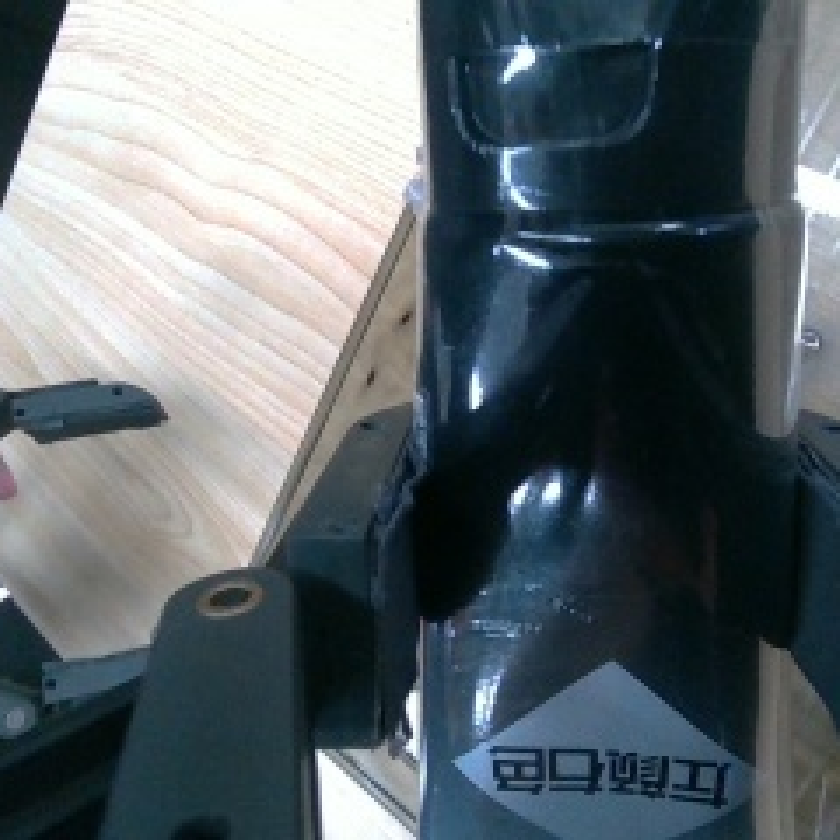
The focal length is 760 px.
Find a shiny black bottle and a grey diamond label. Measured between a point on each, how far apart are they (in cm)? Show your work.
Shiny black bottle: pixel (610, 243), depth: about 7.2 cm
Grey diamond label: pixel (600, 764), depth: about 8.1 cm
Gap across the image: about 5.3 cm
Depth gap = 8.1 - 7.2 = 0.9 cm
Straight-line distance = sqrt(gap across the image^2 + depth gap^2) = sqrt(5.3^2 + 0.9^2) = 5.4 cm
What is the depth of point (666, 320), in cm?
7.3
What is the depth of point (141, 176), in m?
0.310
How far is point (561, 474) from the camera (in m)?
0.078
